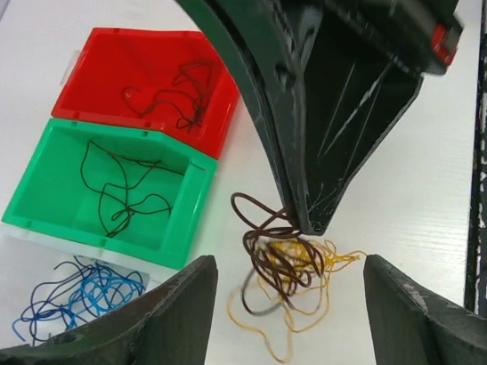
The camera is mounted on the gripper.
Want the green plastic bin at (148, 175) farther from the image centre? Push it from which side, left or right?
right
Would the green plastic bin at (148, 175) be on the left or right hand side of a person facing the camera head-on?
right
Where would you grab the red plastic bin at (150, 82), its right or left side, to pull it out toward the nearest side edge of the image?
left
